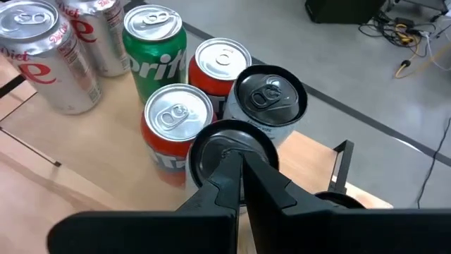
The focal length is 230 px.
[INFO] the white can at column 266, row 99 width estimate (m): 0.052
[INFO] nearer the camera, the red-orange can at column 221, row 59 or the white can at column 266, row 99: white can
